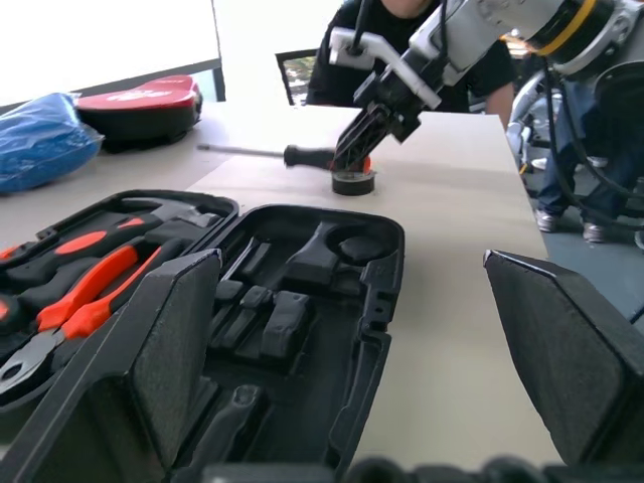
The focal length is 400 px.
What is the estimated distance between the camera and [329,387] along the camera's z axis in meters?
0.203

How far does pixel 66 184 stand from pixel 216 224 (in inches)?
11.96

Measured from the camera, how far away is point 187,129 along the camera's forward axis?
70.9 cm

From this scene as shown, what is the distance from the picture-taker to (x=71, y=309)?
243mm

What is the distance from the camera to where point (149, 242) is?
1.038 feet

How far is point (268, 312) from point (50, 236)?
20.1cm

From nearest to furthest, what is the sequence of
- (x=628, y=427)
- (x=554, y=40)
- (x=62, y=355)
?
(x=628, y=427), (x=62, y=355), (x=554, y=40)

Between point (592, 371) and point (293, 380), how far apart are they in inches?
6.54

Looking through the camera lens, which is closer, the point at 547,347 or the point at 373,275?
the point at 547,347

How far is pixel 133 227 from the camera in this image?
12.99 inches

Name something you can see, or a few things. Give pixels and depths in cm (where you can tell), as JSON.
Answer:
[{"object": "person", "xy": [404, 40]}, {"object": "small dark tape roll", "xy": [353, 182], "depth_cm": 42.9}]

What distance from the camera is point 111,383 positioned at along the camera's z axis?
5.8cm

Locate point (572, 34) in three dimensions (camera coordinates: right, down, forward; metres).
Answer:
(0.195, -0.163, 0.305)

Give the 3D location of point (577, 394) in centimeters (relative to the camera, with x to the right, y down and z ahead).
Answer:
(4.4, 2.6, 6.7)

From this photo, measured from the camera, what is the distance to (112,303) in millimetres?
242

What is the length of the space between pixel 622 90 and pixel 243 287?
0.333 meters

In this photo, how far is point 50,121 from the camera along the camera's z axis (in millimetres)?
488
